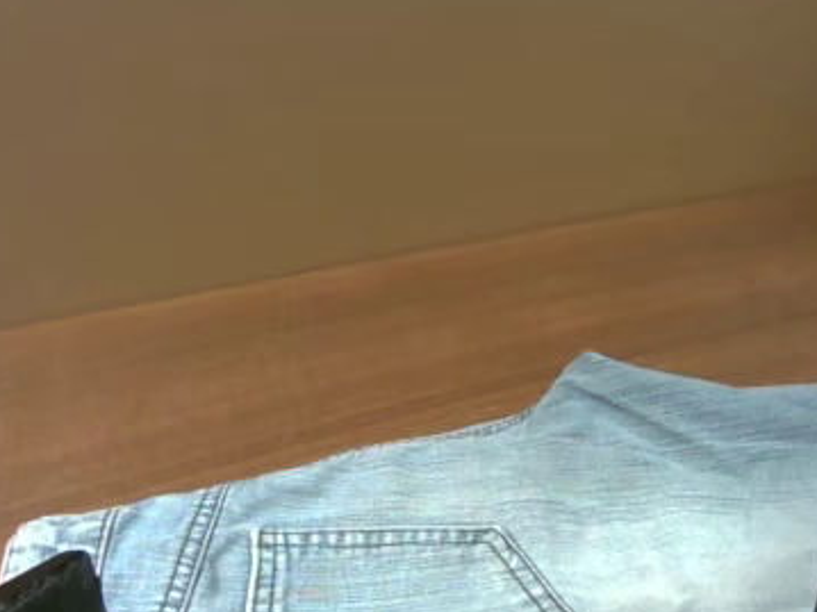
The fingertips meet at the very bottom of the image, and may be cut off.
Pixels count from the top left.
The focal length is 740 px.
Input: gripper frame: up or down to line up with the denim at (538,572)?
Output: Shift down.
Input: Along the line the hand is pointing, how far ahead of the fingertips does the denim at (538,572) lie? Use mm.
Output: It's 174 mm.
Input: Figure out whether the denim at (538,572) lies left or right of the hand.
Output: For the denim at (538,572), it's right.
